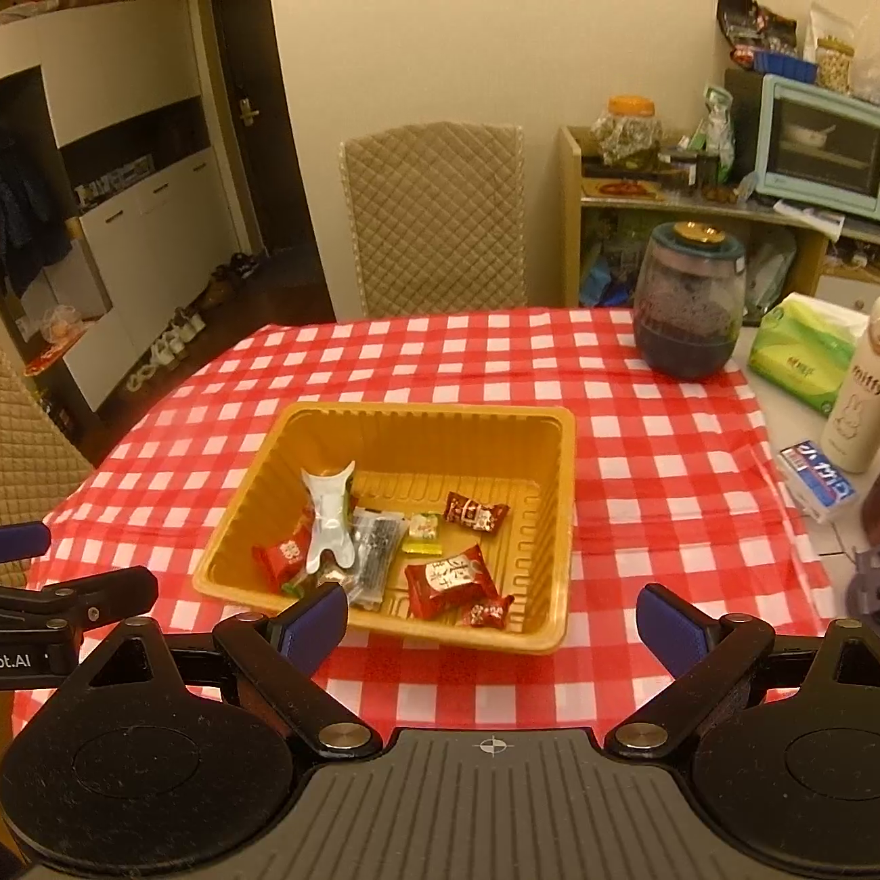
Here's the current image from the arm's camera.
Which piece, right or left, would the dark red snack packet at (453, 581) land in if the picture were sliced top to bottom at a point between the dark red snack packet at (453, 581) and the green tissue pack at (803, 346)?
Left
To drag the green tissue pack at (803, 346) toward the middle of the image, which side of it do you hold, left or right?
Left
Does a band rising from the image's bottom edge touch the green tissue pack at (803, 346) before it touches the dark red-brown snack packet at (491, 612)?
No
